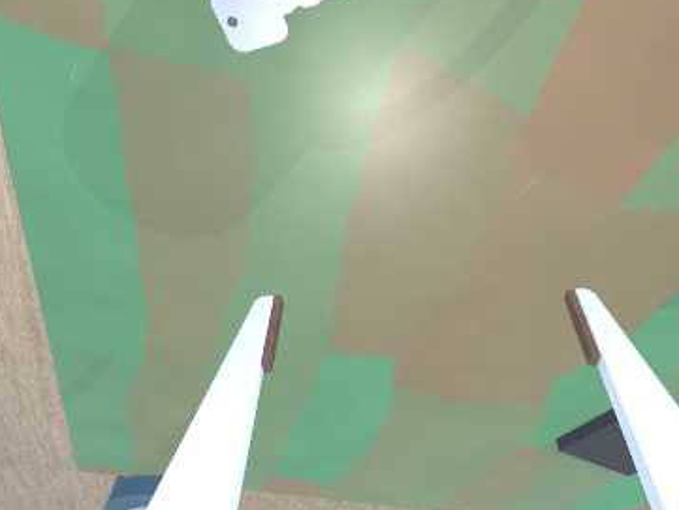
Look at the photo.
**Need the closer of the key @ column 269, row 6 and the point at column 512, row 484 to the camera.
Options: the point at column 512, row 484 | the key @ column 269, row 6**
the key @ column 269, row 6

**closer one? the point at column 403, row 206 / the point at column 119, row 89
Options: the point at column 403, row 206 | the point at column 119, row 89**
the point at column 119, row 89

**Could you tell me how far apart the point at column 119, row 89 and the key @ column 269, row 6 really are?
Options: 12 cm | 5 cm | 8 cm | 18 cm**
8 cm

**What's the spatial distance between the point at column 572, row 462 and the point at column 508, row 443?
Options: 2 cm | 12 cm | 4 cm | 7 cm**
7 cm

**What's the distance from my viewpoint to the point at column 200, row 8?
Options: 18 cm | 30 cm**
18 cm

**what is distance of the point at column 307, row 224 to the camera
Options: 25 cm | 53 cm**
25 cm

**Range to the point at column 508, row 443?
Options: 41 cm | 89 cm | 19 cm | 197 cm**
41 cm

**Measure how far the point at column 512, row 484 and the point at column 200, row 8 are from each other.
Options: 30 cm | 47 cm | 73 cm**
47 cm

